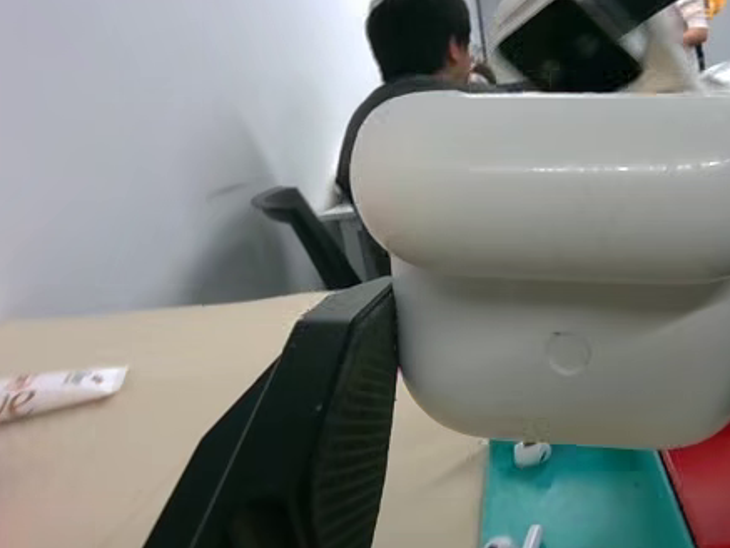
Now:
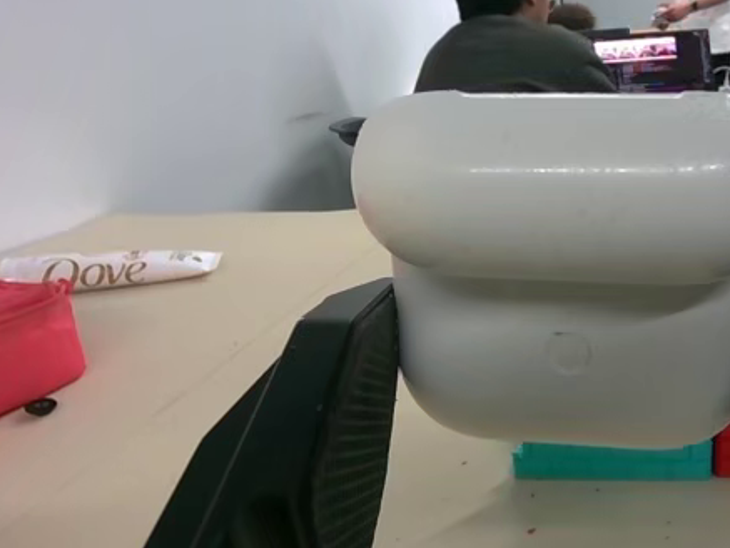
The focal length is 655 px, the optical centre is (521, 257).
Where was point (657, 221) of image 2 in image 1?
moved
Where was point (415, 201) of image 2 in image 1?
moved
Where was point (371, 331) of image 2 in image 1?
on the gripper
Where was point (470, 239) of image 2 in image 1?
moved
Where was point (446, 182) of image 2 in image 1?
moved
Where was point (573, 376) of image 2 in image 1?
moved
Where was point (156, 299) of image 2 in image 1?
[49, 434]
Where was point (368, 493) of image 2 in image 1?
on the gripper
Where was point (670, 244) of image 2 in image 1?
moved
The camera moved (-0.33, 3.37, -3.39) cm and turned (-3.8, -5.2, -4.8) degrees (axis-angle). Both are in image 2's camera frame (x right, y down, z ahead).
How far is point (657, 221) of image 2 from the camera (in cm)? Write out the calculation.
Same point in image 1: it moved, so can't triangulate
Depth ≈ 7.5 cm
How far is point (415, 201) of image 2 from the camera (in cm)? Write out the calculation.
Same point in image 1: it moved, so can't triangulate
Depth ≈ 7.9 cm
